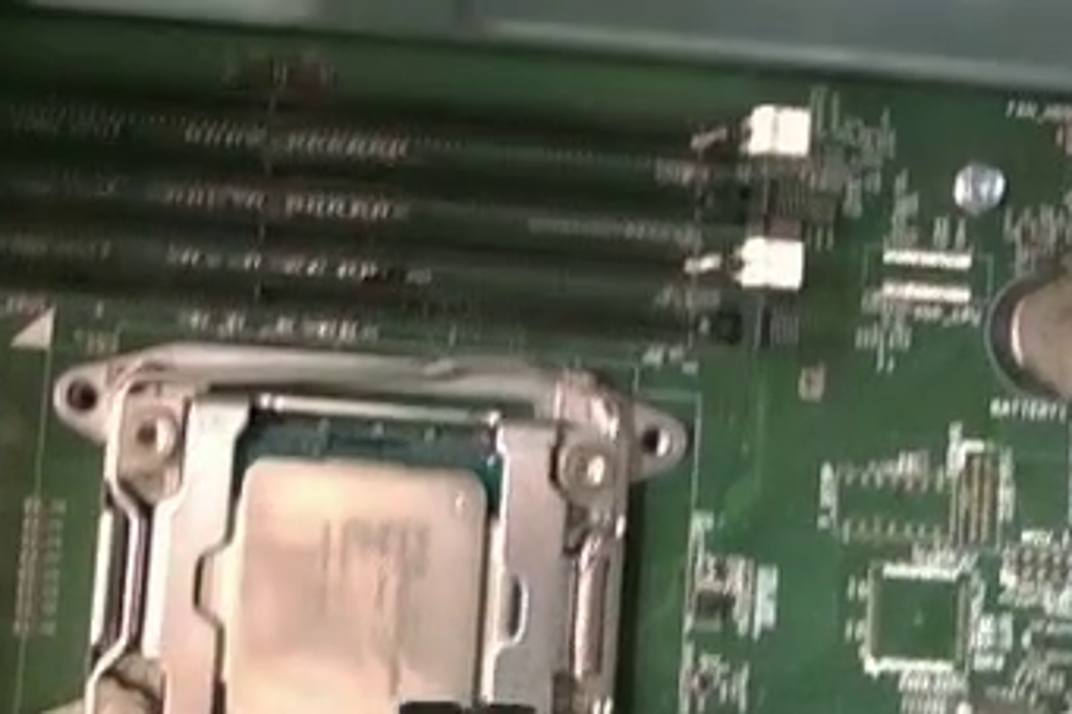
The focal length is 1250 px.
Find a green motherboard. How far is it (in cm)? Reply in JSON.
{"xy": [897, 583], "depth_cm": 20.4}
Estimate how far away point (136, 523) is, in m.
0.20
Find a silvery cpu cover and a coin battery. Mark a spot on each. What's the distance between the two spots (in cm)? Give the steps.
Silvery cpu cover: pixel (595, 555), depth: about 19.7 cm
Coin battery: pixel (1064, 334), depth: about 20.2 cm
Gap in the image plane: about 8.5 cm
Depth gap = 20.2 - 19.7 = 0.5 cm
Straight-line distance = sqrt(gap in the image plane^2 + depth gap^2) = sqrt(8.5^2 + 0.5^2) = 8.5 cm
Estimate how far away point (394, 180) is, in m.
0.20
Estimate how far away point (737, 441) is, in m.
0.20
